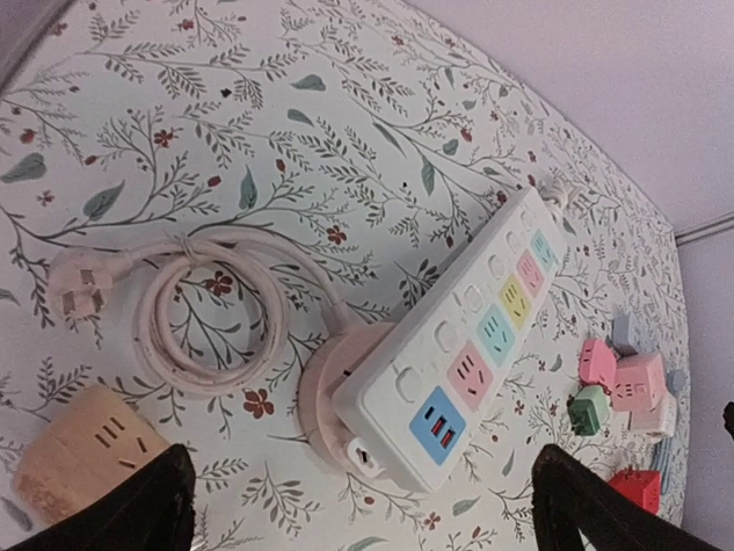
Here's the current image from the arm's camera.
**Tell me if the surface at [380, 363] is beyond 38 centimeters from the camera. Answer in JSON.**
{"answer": false}

